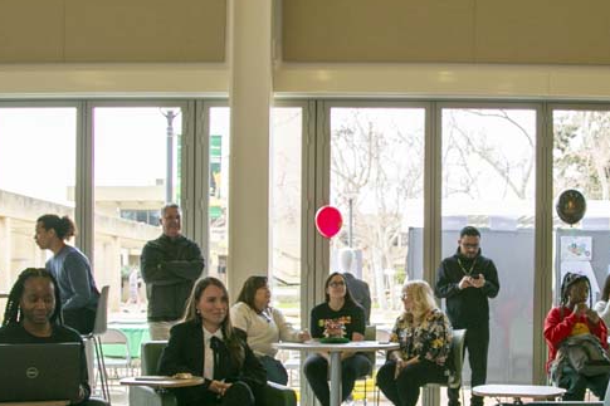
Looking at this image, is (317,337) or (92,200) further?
(92,200)

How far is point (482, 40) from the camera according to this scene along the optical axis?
9149 mm

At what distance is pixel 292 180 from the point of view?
9347mm

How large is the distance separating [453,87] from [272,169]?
5.65 ft

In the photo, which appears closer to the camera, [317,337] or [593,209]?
[317,337]

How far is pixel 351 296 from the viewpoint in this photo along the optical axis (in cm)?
813

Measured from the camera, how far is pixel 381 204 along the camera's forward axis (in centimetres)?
935

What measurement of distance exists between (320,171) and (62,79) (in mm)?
2376

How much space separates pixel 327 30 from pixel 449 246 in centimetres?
217

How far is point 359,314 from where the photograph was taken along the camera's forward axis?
771cm

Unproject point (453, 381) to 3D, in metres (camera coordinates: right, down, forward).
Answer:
(1.11, 1.33, 7.66)

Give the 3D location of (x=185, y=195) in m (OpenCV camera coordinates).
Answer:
(-1.06, -0.06, 9.51)

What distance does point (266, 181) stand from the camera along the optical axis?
29.0 ft

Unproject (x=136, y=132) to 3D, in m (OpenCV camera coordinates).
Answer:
(-1.50, -0.62, 9.65)

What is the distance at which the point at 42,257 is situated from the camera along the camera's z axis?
9.84 metres

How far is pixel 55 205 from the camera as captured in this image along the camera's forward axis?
385 inches

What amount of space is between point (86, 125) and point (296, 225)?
2.11m

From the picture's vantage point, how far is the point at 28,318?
4.90 meters

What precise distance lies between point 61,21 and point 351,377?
418cm

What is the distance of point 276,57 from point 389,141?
123cm

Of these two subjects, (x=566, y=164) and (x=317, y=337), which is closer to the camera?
(x=317, y=337)
